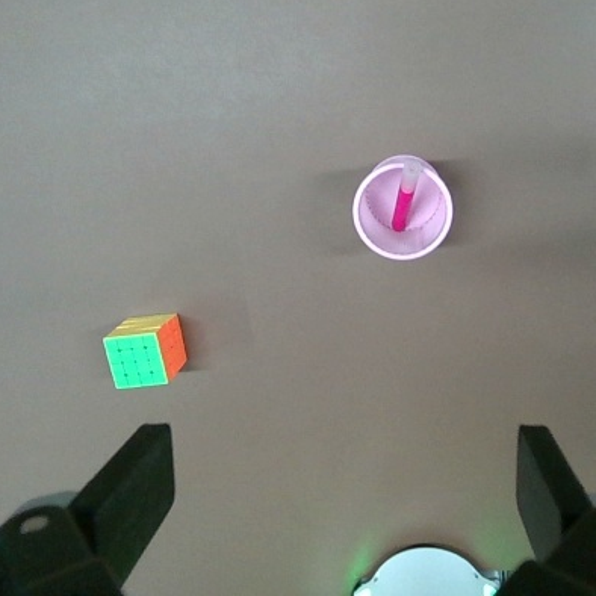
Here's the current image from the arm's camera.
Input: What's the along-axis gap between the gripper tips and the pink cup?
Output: 43.1 cm
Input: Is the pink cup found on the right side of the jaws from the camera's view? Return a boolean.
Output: true
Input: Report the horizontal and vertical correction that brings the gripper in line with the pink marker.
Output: 3.7 cm right, 9.3 cm up
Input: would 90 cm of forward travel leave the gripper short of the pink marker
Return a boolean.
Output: false
